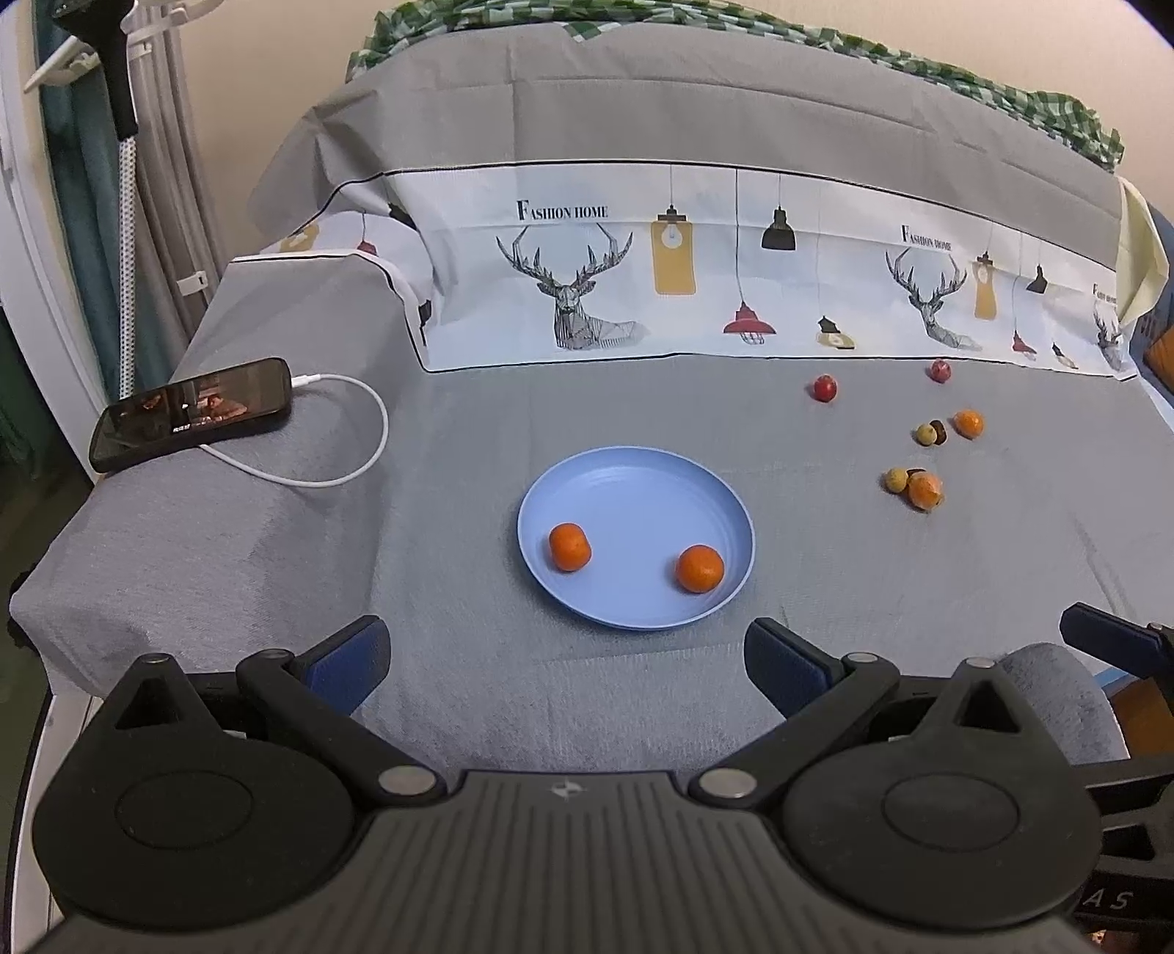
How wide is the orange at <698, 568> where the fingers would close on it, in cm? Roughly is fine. 4
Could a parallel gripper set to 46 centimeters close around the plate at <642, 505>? Yes
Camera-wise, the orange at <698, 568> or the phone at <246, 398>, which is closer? phone
